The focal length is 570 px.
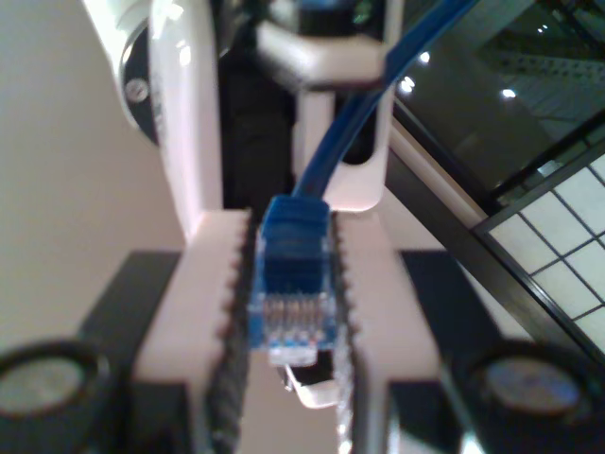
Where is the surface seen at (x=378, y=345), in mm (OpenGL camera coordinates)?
(11, -15, -77)

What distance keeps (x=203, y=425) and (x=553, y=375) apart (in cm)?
4.3

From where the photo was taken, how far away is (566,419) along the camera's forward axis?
6.7 centimetres

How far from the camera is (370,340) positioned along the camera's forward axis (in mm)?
78

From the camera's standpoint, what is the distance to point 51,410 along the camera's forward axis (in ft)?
0.211

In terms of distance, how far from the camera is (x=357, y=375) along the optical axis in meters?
0.075

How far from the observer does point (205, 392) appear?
72mm

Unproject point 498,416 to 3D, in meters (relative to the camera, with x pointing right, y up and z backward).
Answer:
(0.023, -0.022, -0.067)

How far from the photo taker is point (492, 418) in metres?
0.067

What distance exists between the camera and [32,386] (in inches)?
2.65

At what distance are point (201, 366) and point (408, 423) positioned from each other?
0.027m

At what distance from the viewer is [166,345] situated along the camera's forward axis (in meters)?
0.077

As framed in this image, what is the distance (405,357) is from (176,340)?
3.0cm

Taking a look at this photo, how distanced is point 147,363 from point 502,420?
0.142 ft

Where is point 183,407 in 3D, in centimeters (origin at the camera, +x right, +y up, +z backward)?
(-1.4, -2.1, -7.0)

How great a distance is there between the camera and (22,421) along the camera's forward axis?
6.6 centimetres
